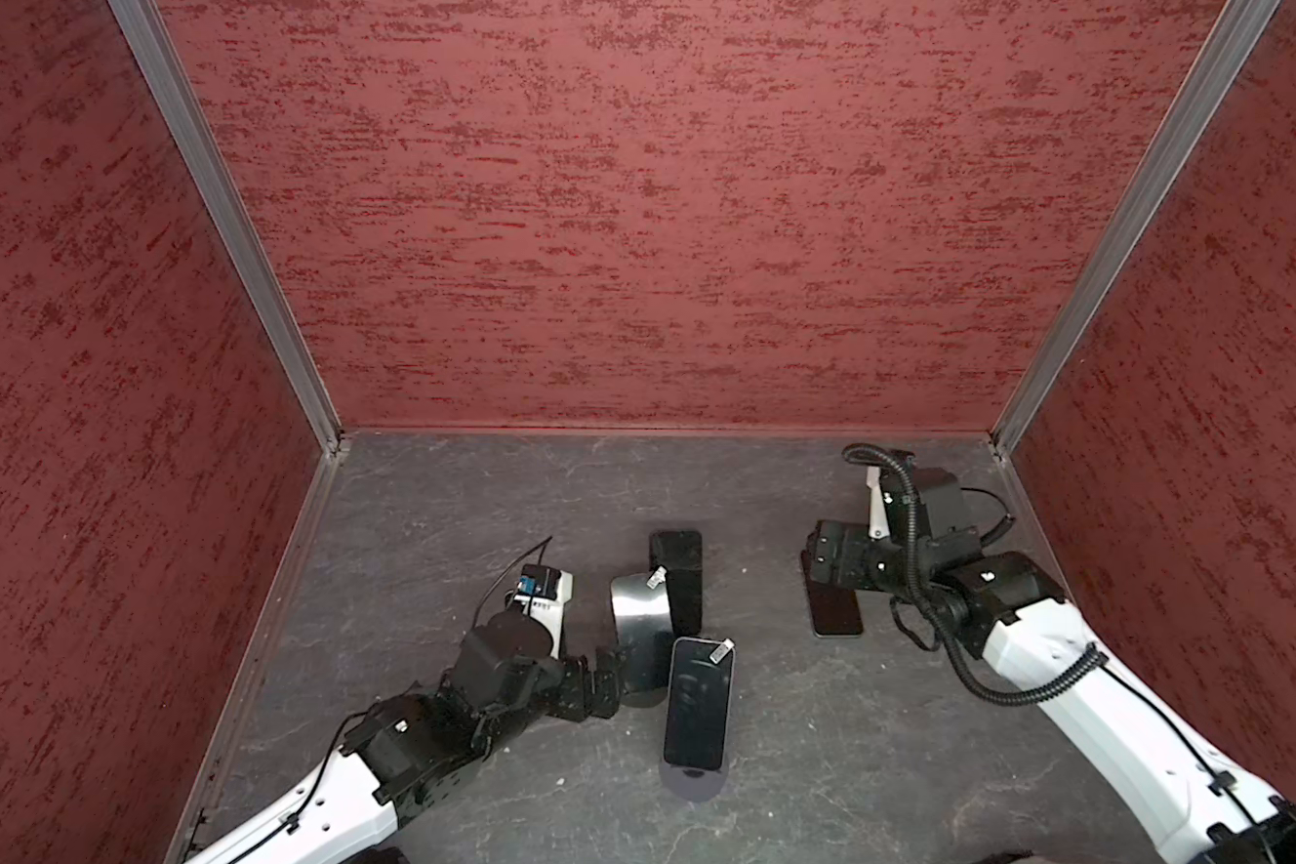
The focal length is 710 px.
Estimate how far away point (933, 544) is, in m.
0.60
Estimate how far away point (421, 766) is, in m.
0.52
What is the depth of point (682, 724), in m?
0.81
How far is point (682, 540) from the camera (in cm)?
93.7
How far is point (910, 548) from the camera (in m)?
0.60
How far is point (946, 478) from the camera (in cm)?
60.4
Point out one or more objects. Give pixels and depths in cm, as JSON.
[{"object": "purple phone stand", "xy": [695, 783], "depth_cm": 86.0}, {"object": "silver-backed phone on black stand", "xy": [641, 612], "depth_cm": 89.1}, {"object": "black phone on rear stand", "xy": [681, 555], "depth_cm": 93.8}]
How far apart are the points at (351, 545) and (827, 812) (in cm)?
77.5
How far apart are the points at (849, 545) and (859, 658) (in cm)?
30.9
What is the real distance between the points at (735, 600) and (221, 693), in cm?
72.4
